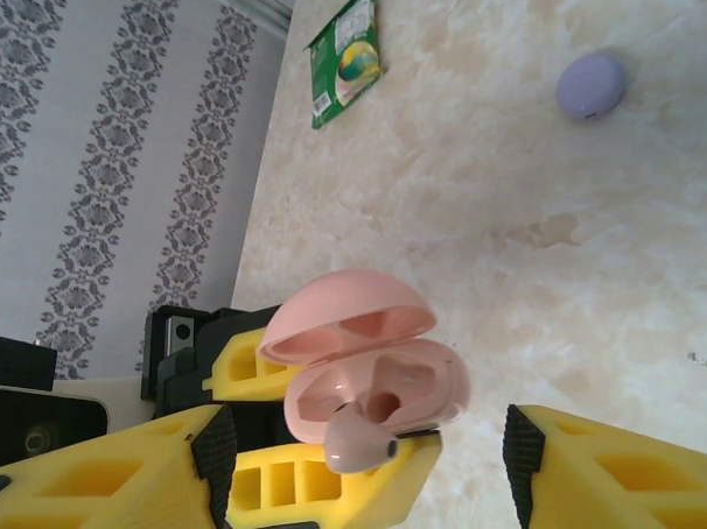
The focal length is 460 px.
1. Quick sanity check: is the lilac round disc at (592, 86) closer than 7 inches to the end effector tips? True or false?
False.
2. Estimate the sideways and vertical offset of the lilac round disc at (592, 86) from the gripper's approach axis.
6.6 inches to the right, 1.5 inches up.
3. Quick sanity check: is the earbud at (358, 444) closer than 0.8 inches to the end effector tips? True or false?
True.
